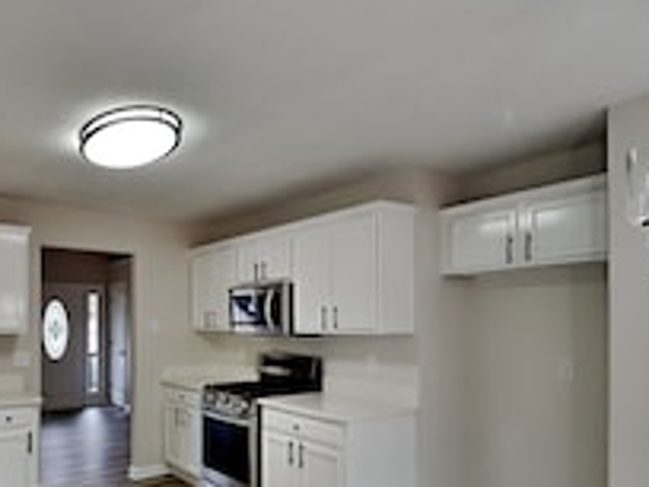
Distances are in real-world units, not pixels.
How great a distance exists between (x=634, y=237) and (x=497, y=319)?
1.27 metres

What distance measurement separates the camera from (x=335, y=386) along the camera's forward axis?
174 inches

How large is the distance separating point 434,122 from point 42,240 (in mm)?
3280

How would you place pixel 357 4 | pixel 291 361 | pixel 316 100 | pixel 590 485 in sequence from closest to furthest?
pixel 357 4
pixel 316 100
pixel 590 485
pixel 291 361

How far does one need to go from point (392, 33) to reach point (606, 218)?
66.4 inches

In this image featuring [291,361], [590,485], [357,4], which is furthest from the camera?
[291,361]

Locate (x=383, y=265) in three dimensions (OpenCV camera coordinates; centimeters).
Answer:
(31, 19, 381)

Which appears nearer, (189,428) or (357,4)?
(357,4)

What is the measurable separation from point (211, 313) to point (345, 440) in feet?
7.24

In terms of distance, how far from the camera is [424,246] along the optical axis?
13.1 ft

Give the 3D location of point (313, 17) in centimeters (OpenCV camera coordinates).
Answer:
(-7, -73, 218)

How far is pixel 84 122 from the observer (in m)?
2.95

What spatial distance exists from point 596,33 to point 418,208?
1714 mm

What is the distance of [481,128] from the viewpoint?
11.2ft

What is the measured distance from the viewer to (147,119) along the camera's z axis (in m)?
2.78

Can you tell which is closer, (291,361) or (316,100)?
(316,100)

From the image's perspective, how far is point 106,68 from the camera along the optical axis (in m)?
2.42

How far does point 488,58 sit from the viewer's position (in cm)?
259

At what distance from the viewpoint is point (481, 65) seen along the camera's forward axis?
265 cm

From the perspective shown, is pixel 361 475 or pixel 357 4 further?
pixel 361 475

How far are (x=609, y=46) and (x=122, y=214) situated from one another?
3.94 metres

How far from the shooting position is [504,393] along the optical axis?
3959mm

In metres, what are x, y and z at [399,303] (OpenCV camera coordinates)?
(0.41, 0.43, 3.82)
